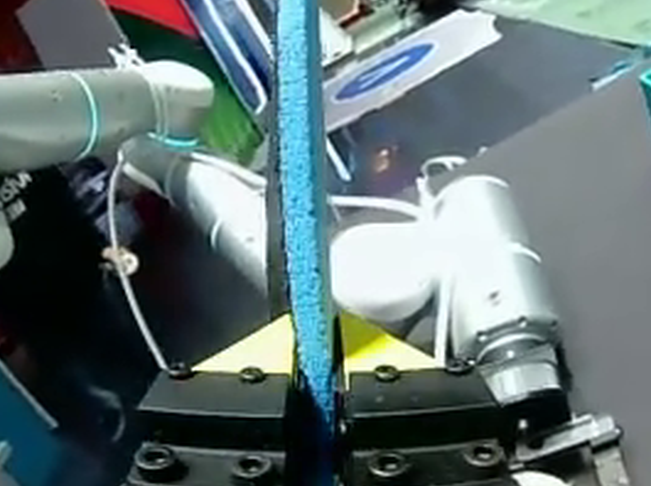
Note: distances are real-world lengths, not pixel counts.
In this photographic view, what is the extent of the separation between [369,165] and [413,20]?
12.140 ft

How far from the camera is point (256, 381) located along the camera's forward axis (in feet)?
0.30

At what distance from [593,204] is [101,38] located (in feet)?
17.30

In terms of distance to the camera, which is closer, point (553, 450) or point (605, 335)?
point (553, 450)

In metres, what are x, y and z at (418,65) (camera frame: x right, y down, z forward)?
(1.004, -1.868, 5.234)

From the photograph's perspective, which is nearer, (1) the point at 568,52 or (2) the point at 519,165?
(2) the point at 519,165

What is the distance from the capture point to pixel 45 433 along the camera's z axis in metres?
2.45

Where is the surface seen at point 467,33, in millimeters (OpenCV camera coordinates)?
(1576, -2235, 5183)

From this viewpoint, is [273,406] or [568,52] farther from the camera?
[568,52]

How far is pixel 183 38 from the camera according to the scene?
225.69 inches

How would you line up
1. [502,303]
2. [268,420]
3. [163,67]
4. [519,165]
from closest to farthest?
[268,420] < [502,303] < [163,67] < [519,165]

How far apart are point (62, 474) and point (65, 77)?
2.54m

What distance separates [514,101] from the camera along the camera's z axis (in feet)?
10.93

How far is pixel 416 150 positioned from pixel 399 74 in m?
2.02

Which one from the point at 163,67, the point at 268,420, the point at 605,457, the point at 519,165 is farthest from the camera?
the point at 519,165

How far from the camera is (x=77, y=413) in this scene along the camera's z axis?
2.76 meters

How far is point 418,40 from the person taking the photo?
598.8cm

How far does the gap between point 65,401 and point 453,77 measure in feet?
13.56

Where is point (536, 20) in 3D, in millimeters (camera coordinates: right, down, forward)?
(2040, -2027, 4328)

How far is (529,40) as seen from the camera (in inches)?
161.37

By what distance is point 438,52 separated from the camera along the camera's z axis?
5.20 metres

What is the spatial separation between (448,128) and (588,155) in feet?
9.95

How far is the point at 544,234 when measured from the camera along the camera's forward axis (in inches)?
26.34
